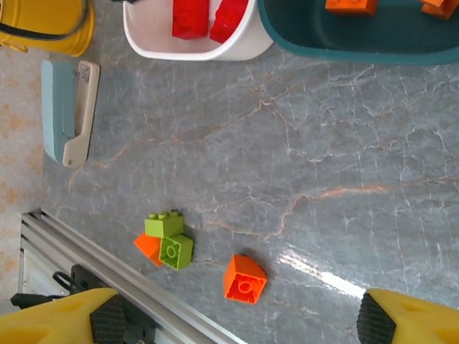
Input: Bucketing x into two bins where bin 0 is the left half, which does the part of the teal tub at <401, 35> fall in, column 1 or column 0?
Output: Column 1.
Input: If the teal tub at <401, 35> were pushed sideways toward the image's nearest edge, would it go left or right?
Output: Right.
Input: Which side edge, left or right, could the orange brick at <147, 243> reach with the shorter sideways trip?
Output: Left.
